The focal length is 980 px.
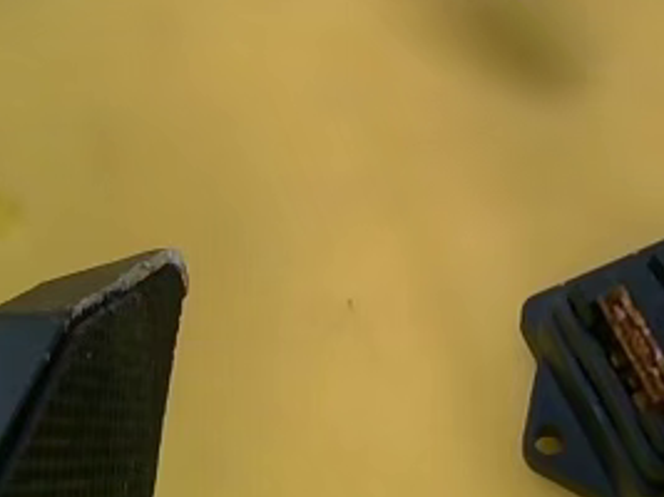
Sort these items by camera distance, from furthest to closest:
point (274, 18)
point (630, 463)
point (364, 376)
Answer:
point (274, 18) > point (364, 376) > point (630, 463)

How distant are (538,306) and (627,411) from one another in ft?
0.087

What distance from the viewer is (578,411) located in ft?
0.521

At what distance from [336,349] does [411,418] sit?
0.019 meters

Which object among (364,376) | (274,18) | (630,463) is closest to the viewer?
(630,463)

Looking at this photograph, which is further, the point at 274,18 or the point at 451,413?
the point at 274,18

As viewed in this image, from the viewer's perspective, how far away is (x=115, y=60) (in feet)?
0.729

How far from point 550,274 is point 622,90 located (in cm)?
4.6

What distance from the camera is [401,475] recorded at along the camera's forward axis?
0.169 metres

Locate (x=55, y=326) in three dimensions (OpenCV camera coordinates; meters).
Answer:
(-0.021, 0.006, 0.077)

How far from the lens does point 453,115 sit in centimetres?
20.2

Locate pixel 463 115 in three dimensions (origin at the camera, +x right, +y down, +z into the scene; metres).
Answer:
(0.027, -0.028, 0.201)

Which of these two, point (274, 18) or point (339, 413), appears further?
point (274, 18)

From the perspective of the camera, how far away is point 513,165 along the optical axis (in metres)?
0.194

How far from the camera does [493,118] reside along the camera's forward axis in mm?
200

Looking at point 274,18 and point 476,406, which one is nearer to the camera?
point 476,406

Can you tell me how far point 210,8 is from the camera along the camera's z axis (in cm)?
22.5

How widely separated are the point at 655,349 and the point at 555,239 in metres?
0.042

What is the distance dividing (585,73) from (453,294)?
0.058m

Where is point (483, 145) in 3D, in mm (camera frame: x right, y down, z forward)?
(31, -21, 197)

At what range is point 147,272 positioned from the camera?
0.097 meters

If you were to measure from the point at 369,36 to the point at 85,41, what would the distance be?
2.57 inches

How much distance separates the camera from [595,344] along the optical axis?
15.4 centimetres
